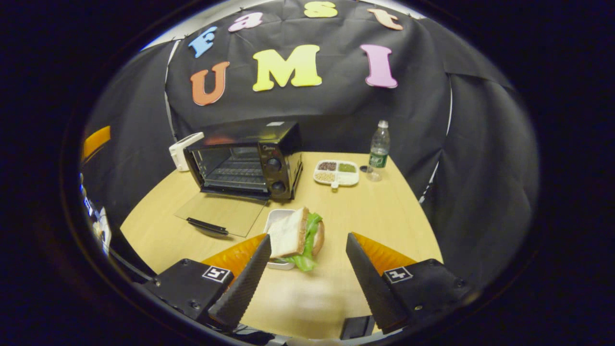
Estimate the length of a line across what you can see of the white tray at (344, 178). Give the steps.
Real size ≈ 15.6 cm
Opposite edges: (314, 172), (358, 175)
Apparent size = √((358 − 314)² + (175 − 172)²) = 44 px
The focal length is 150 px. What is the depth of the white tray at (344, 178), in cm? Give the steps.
Distance from the camera = focal length × real size / apparent size = 150 × 15.6 / 44 = 53.2 cm
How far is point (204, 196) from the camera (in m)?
0.461
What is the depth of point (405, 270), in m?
0.064
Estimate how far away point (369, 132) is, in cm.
63.3
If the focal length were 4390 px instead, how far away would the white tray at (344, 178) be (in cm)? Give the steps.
Distance from the camera = focal length × real size / apparent size = 4390 × 15.6 / 44 = 1556.5 cm
